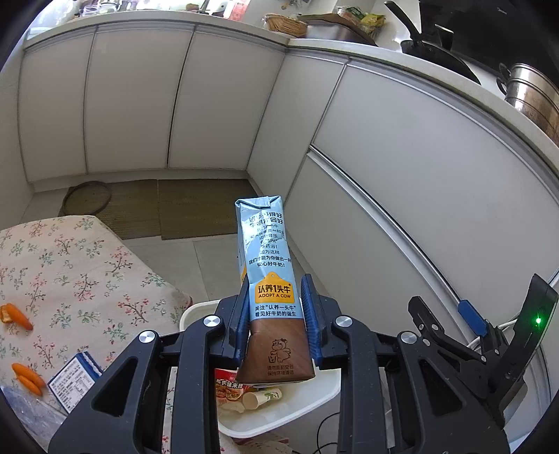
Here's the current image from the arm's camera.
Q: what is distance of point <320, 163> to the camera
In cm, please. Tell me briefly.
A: The image puts point <320, 163> at a depth of 62.5cm.
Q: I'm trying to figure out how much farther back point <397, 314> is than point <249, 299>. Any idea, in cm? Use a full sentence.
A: Seen from the camera, point <397, 314> lies further off than point <249, 299> by about 33.3cm.
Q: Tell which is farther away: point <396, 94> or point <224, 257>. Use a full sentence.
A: Measured from the camera, the farther of point <396, 94> and point <224, 257> is point <224, 257>.
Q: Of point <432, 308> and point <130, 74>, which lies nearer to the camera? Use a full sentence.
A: Of the two, point <432, 308> and point <130, 74>, the one nearest the camera is point <432, 308>.
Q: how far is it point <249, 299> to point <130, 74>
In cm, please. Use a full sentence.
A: In the real scene, point <249, 299> and point <130, 74> are separated by 88.9cm, point to point.
